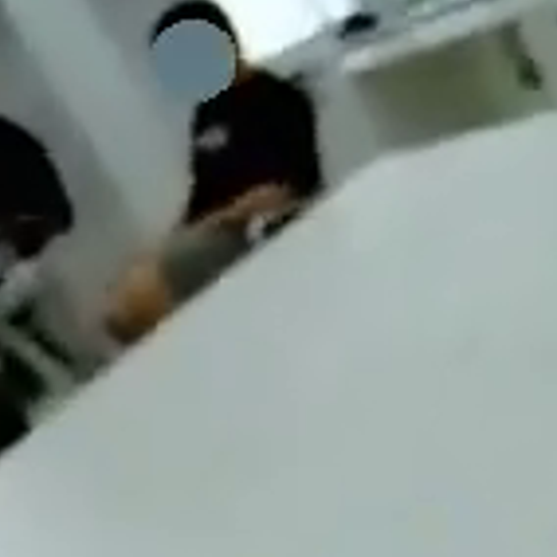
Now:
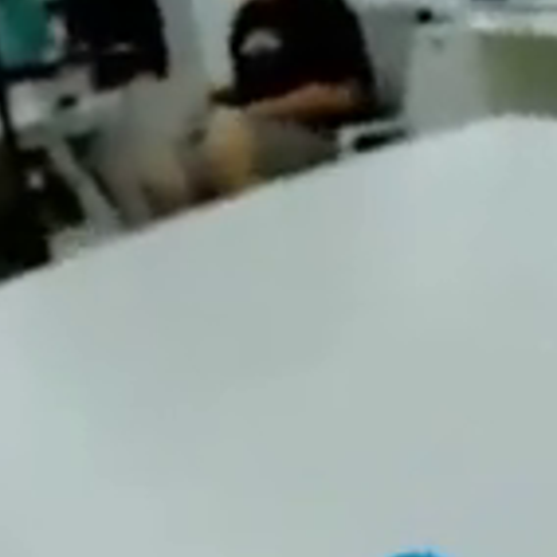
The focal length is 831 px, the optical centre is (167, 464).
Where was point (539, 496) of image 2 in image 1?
out of view
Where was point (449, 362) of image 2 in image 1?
[333, 454]
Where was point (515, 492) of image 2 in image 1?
out of view
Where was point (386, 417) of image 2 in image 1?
[277, 534]
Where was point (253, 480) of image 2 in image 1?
out of view
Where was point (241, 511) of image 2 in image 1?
out of view
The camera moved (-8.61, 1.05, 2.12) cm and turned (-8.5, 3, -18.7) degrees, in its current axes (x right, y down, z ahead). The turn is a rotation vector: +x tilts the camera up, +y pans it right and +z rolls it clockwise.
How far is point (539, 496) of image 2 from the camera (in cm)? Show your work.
In image 1: out of view, so can't triangulate
Depth ≈ 35.7 cm
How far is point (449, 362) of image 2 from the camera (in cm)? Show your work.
In image 1: (333, 454)
Lens distortion: too large to triangulate
Depth ≈ 48.1 cm
